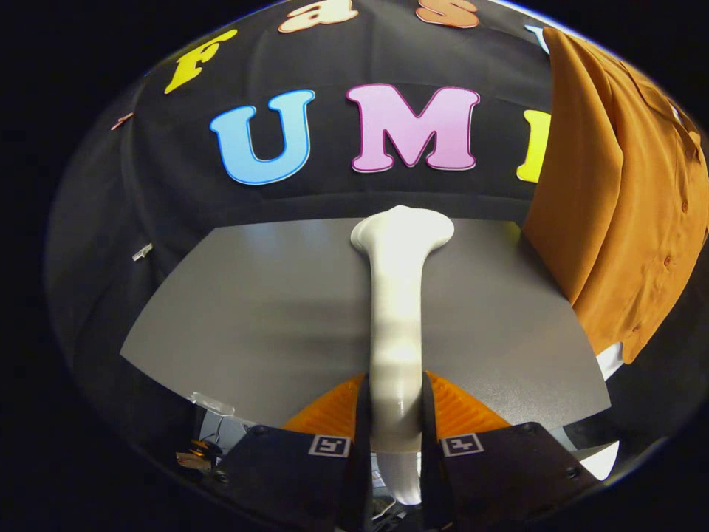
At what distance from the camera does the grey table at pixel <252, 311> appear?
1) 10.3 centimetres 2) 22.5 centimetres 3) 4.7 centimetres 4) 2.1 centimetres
2)

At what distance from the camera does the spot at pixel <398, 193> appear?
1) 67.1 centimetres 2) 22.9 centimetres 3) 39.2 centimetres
1)

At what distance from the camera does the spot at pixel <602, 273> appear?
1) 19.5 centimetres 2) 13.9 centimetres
2)

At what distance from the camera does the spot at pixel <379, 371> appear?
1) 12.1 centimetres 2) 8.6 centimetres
1)

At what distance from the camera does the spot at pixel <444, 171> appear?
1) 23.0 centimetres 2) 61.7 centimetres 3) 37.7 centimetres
2)

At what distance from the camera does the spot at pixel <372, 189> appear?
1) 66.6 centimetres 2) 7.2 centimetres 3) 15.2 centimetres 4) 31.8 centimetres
1)

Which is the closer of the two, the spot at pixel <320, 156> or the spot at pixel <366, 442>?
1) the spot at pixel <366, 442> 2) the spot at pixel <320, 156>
1)

